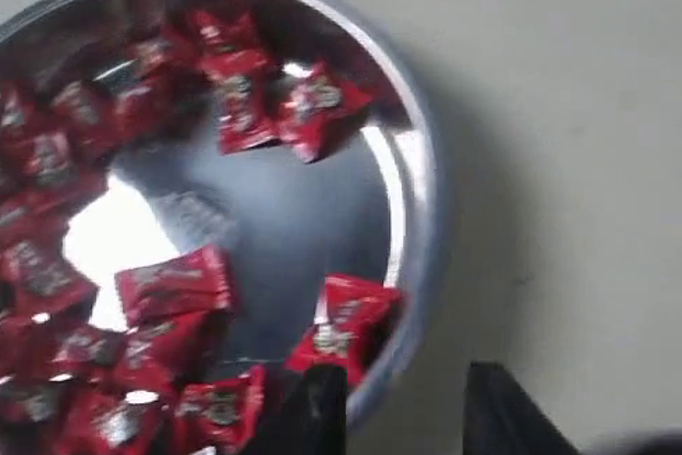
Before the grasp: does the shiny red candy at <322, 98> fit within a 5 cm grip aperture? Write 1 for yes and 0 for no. 1
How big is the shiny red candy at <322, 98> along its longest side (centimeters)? 3.7 cm
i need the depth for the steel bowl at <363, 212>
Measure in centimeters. 29.2 cm
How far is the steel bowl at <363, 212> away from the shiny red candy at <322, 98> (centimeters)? 5.3 cm
